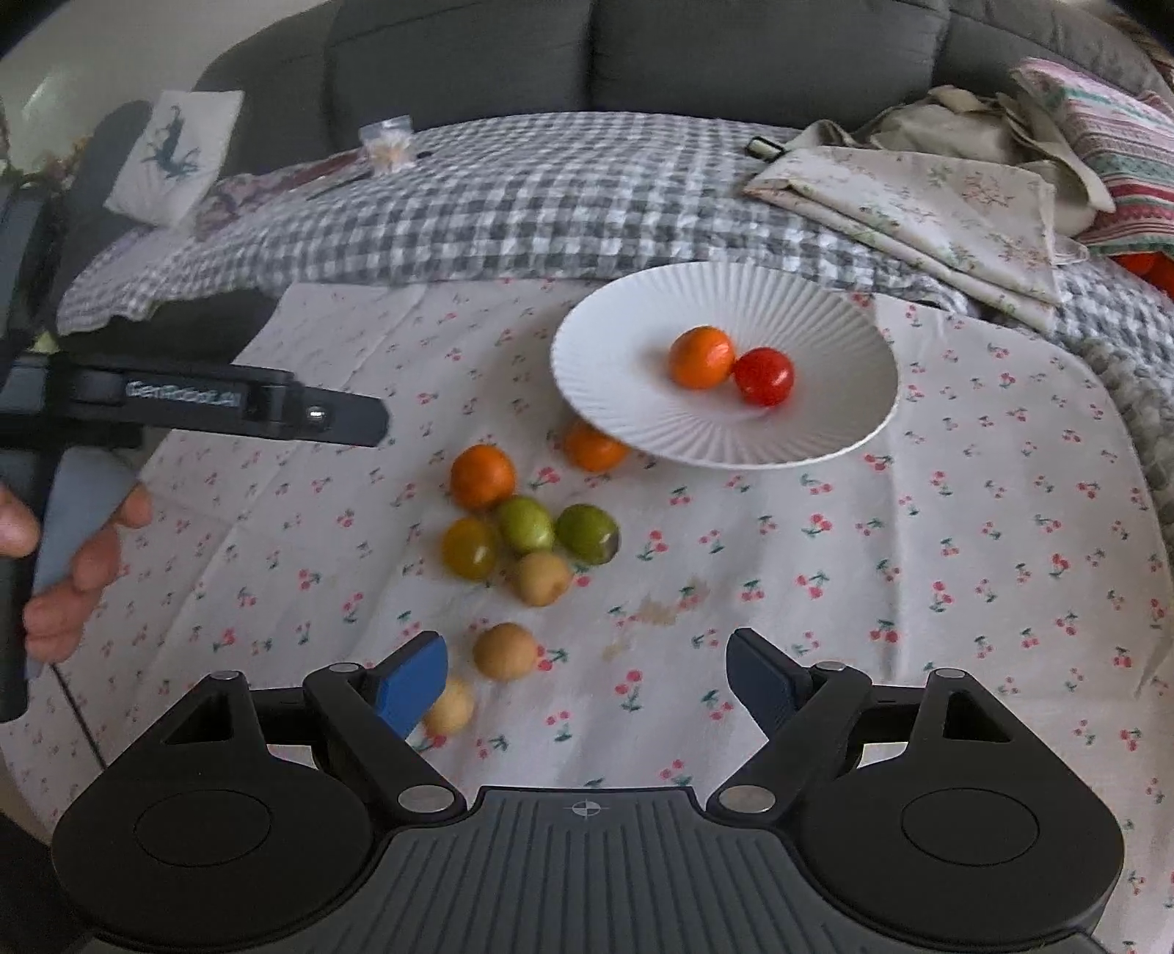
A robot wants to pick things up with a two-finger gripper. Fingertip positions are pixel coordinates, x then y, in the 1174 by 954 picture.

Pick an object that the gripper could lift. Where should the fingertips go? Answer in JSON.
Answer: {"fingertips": [[663, 354], [799, 391]]}

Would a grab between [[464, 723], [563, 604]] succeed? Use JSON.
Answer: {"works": false, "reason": "blocked"}

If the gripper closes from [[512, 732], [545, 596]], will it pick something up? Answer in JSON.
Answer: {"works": false, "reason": "blocked"}

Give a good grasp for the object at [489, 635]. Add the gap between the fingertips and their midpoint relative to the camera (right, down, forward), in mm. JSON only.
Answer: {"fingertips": [[452, 650], [571, 653]], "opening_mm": 57, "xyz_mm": [-36, 66, 242]}

